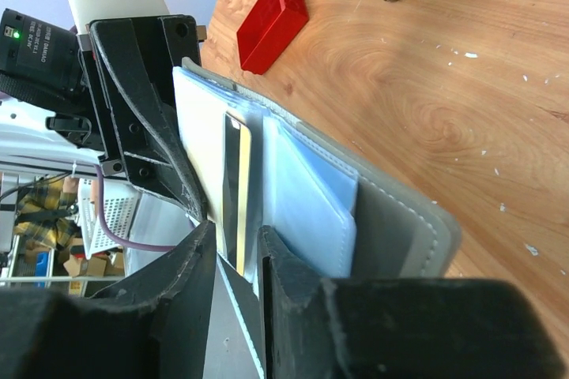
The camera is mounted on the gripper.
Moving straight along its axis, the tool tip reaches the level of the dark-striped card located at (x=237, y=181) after 1.1 centimeters.
